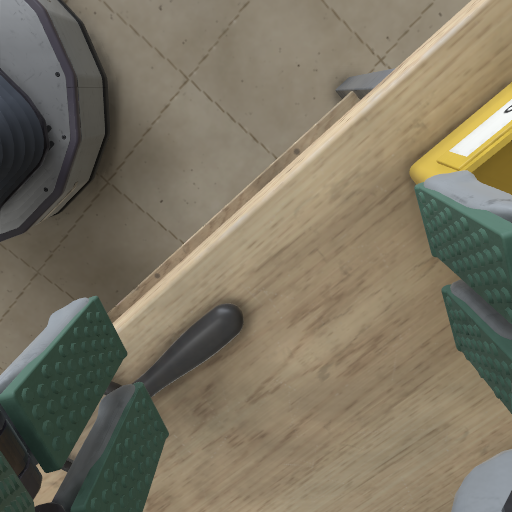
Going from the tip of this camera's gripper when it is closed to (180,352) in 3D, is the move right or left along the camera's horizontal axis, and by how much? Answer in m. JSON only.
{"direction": "left", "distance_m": 0.057}

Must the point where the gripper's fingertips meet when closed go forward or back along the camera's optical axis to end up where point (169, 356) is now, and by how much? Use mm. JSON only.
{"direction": "forward", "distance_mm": 196}

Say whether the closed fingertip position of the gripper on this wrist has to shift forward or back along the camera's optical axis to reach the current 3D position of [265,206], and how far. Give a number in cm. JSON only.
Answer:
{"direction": "forward", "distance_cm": 17.6}

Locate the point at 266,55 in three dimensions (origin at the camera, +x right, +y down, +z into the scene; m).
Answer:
(0.024, -0.457, 1.088)

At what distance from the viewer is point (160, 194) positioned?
1196 mm

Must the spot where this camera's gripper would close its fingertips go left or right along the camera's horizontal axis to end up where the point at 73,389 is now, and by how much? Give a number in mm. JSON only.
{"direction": "left", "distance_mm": 49}

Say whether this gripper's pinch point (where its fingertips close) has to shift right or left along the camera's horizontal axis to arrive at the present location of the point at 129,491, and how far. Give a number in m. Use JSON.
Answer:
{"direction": "left", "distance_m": 0.038}

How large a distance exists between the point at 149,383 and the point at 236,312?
82 mm

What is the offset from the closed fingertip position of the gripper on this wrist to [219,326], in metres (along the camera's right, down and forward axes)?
(-0.030, 0.025, 0.184)

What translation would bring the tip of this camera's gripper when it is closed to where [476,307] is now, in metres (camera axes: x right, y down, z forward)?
(0.047, -0.009, -0.012)

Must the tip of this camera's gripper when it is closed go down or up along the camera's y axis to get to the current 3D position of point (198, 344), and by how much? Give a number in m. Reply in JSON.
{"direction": "down", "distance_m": 0.037}

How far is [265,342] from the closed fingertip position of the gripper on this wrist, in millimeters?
211

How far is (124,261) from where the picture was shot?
49.45 inches

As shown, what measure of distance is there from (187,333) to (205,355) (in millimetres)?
19

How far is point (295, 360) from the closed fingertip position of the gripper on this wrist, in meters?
0.219

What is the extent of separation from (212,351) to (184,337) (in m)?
0.021

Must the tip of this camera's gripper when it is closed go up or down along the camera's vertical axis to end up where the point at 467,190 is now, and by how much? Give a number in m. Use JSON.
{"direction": "up", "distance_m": 0.035}

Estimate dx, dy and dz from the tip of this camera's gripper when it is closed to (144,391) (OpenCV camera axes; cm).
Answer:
(-3.9, 1.9, 1.4)

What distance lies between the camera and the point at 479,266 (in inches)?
3.73

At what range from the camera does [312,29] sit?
3.506ft
